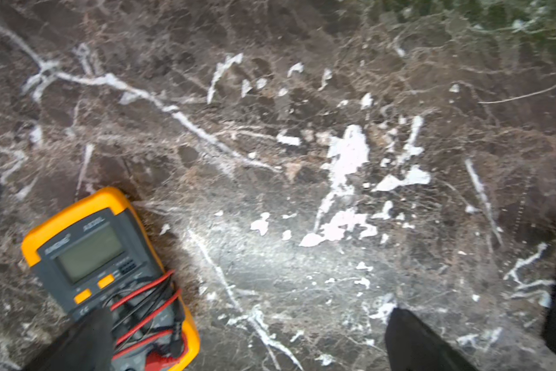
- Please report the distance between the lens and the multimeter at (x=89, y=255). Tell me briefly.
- Maybe 8.1 inches.
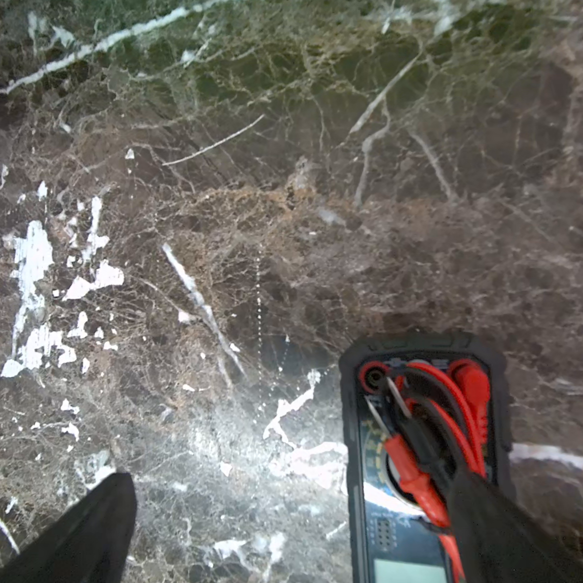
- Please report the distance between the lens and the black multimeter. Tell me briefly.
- Maybe 5.5 inches.
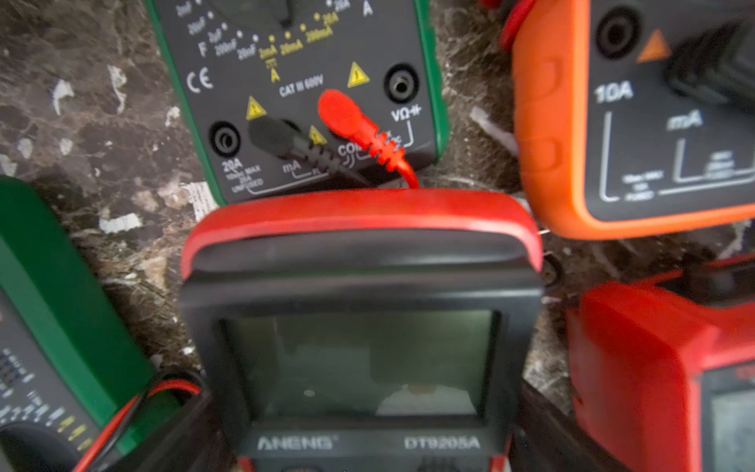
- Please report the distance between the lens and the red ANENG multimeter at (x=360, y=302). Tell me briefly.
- Maybe 2.1 inches.
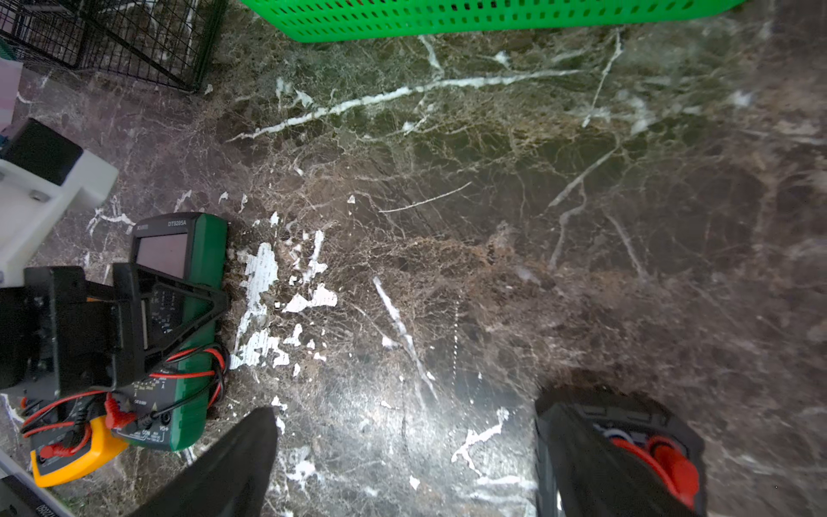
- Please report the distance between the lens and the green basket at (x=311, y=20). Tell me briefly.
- Maybe 7.8 inches.
